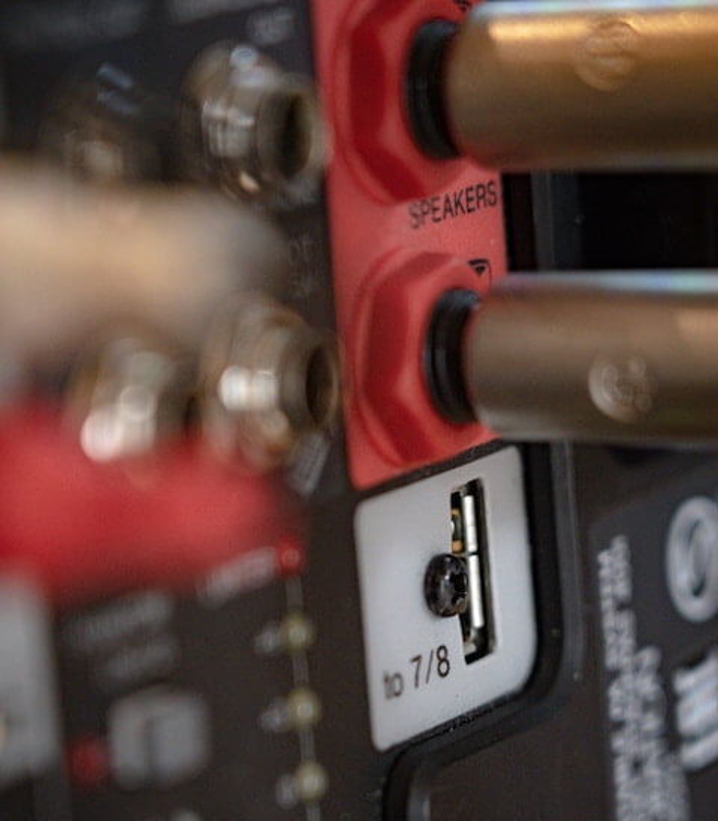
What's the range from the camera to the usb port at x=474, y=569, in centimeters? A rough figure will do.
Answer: 27
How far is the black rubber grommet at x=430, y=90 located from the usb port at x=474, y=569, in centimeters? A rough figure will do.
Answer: 4
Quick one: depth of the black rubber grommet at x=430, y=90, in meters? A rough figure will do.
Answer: 0.26
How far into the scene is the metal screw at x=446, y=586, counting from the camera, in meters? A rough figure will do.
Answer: 0.27
